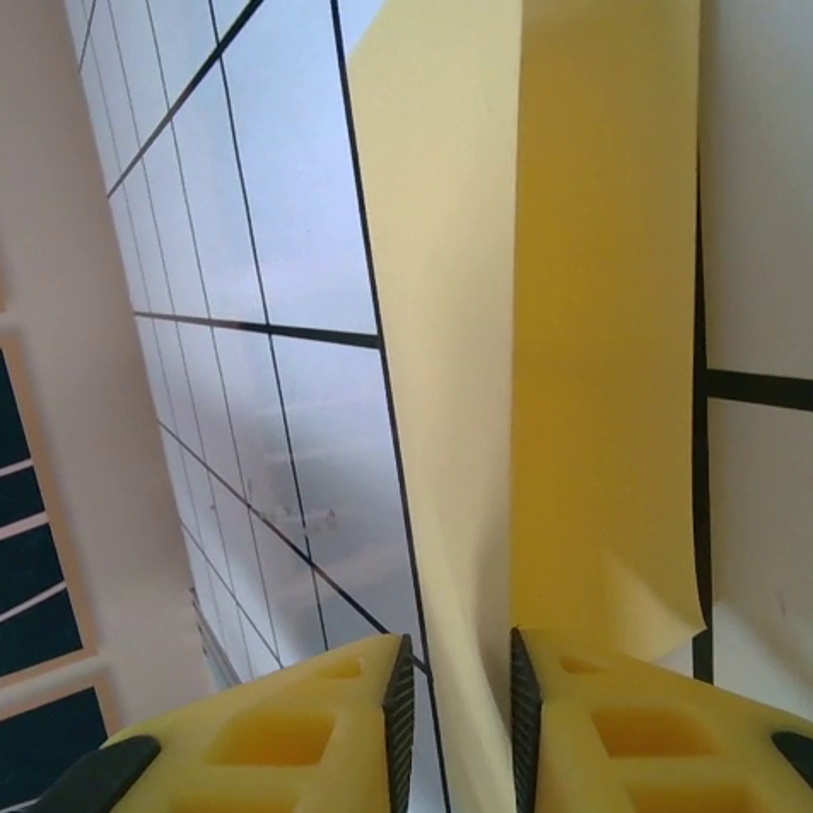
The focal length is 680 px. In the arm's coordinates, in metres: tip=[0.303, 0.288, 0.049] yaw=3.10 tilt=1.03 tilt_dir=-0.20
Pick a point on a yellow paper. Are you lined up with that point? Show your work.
Yellow paper: at (608, 77)
Spot straight below the gripper: (571, 619)
Offset right in the picture ≈ -0.003 m
Offset up in the picture ≈ 0.075 m
Picture right, in the arm's axes = (cos(yaw), sin(yaw)) = (cos(3.10), sin(3.10)) = (-0.999, 0.042)
Picture up, in the arm's axes = (-sin(yaw), cos(yaw)) = (-0.042, -0.999)
Move = offset right × picture right + offset up × picture up = -0.003 × (-0.999, 0.042) + 0.075 × (-0.042, -0.999) = (0.000, -0.075) m
Goal = tip + move = (0.303, 0.288) + (0.000, -0.075) = (0.303, 0.213) m
Length of the move = √(0.000² + (-0.075)²) = 0.075 m
Lined up (within 0.02 m)? 0.075 ≥ 0.02, so no
